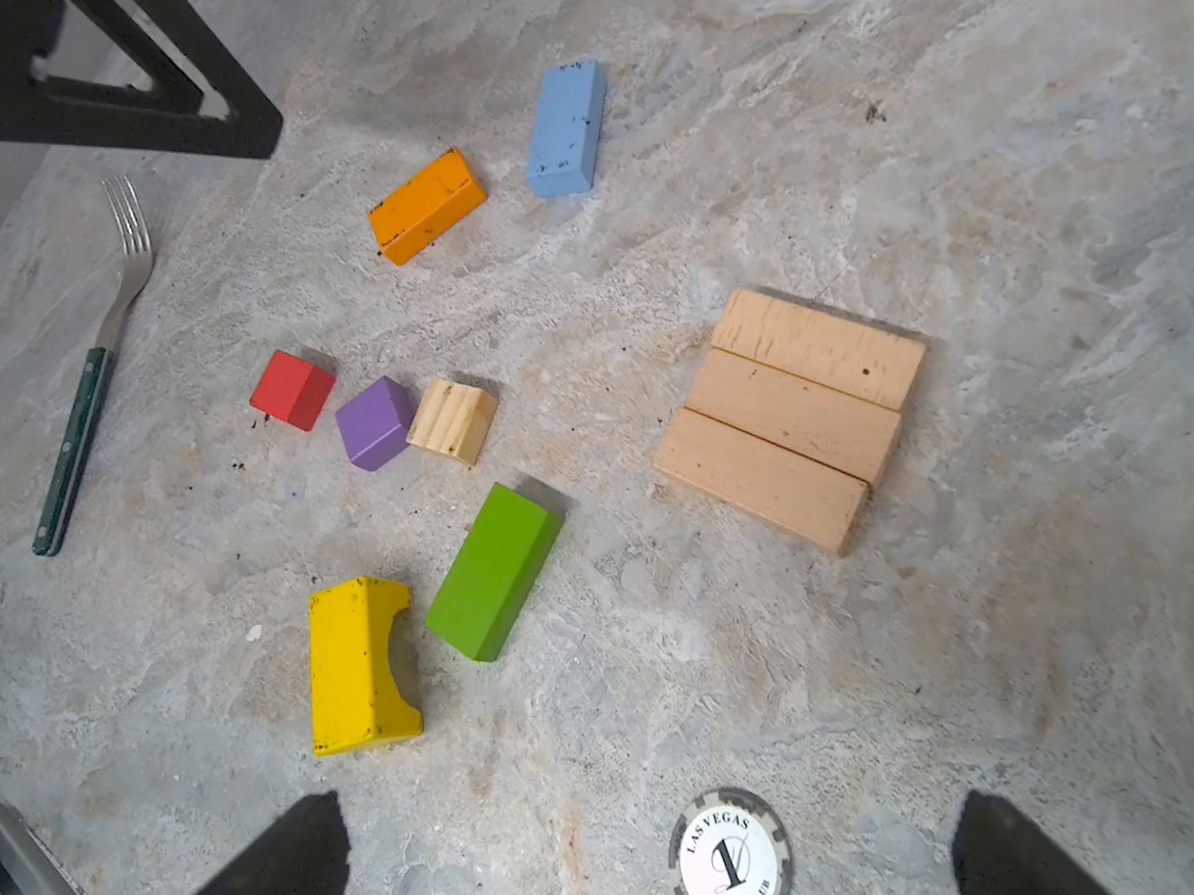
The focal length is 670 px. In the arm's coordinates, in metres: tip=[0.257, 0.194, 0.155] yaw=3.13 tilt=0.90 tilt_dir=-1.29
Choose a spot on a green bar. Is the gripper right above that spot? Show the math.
Green bar: pixel (494, 569)
Where the gripper would land: (784, 781)
Offset right in the picture: about -0.104 m
Offset up in the picture: about 0.070 m
Picture right, in the arm's axes = (cos(yaw), sin(yaw)) = (cos(3.13), sin(3.13)) = (-1.000, 0.012)
Picture up, in the arm's axes = (-sin(yaw), cos(yaw)) = (-0.012, -1.000)
Move = offset right * picture right + offset up * picture up = -0.104 * (-1.000, 0.012) + 0.070 * (-0.012, -1.000) = (0.103, -0.071) m
New position = tip + move = (0.257, 0.194) + (0.103, -0.071) = (0.360, 0.123) m
Length of the move = sqrt(0.103^2 + (-0.071)^2) = 0.125 m
Lined up (within 0.02 m)? 0.125 >= 0.02, so no
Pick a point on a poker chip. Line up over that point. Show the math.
Poker chip: pixel (728, 865)
Where the gripper would land: (784, 781)
Offset right in the picture: about -0.019 m
Offset up in the picture: about -0.023 m
Picture right, in the arm's axes = (cos(yaw), sin(yaw)) = (cos(3.13), sin(3.13)) = (-1.000, 0.012)
Picture up, in the arm's axes = (-sin(yaw), cos(yaw)) = (-0.012, -1.000)
Move = offset right * picture right + offset up * picture up = -0.019 * (-1.000, 0.012) + (-0.023) * (-0.012, -1.000) = (0.019, 0.023) m
New position = tip + move = (0.257, 0.194) + (0.019, 0.023) = (0.276, 0.217) m
Length of the move = sqrt(0.019^2 + 0.023^2) = 0.030 m
Lined up before the move (within 0.02 m)? 0.030 >= 0.02, so no
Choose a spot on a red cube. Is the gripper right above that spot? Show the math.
Red cube: pixel (290, 388)
Where the gripper would land: (784, 781)
Offset right in the picture: about -0.224 m
Offset up in the picture: about 0.163 m
Picture right, in the arm's axes = (cos(yaw), sin(yaw)) = (cos(3.13), sin(3.13)) = (-1.000, 0.012)
Picture up, in the arm's axes = (-sin(yaw), cos(yaw)) = (-0.012, -1.000)
Move = offset right * picture right + offset up * picture up = -0.224 * (-1.000, 0.012) + 0.163 * (-0.012, -1.000) = (0.222, -0.166) m
New position = tip + move = (0.257, 0.194) + (0.222, -0.166) = (0.479, 0.028) m
Length of the move = sqrt(0.222^2 + (-0.166)^2) = 0.277 m
Lined up (within 0.02 m)? 0.277 >= 0.02, so no
